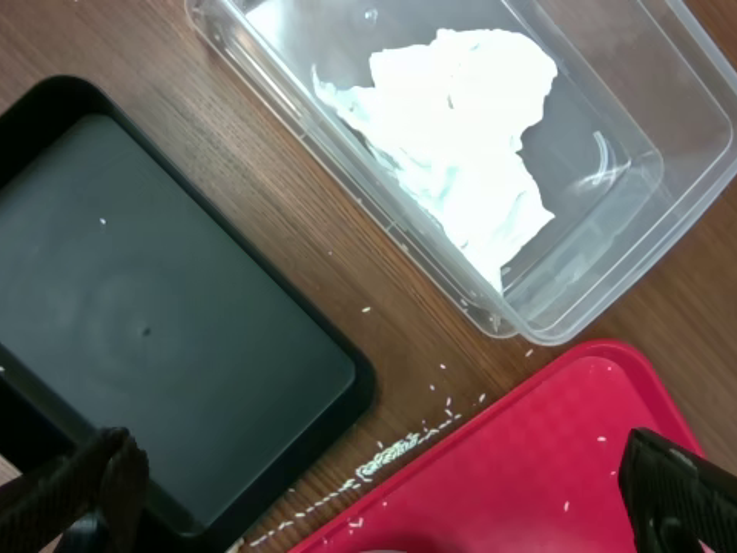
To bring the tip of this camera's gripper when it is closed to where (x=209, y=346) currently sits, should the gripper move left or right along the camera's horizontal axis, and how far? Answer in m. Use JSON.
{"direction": "left", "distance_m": 0.108}

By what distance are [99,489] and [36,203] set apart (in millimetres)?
306

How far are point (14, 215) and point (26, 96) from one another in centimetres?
7.6

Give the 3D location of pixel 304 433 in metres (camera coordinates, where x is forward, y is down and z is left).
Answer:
(0.343, 0.108, 0.044)

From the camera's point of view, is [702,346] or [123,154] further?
[702,346]

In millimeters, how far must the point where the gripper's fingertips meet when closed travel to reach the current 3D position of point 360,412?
260

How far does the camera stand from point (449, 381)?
14.05 inches

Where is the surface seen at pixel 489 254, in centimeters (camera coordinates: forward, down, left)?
(34.7, -1.6, -8.5)

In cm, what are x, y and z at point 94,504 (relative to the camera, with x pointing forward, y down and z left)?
(8.1, 3.7, 4.4)

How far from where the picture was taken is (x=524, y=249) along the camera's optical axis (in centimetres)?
35.8

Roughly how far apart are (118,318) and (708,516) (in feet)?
1.104

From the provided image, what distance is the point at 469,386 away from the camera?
359 mm

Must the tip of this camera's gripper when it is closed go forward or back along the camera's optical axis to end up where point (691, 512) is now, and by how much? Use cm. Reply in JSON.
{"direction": "back", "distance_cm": 2.3}

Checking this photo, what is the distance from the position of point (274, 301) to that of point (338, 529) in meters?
0.165

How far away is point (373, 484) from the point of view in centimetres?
35.2

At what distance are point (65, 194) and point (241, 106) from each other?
0.127 meters

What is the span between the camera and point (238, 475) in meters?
0.340

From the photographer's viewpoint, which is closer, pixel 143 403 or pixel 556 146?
pixel 143 403

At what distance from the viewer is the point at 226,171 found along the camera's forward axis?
0.337 meters

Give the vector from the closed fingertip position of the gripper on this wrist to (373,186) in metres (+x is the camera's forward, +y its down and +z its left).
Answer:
(0.241, -0.094, -0.002)

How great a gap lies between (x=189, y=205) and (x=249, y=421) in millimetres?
151

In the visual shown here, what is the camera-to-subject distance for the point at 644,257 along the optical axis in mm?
268

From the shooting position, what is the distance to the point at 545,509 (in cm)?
36.3

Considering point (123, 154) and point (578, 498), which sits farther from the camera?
point (578, 498)

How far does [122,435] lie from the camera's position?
0.297 feet
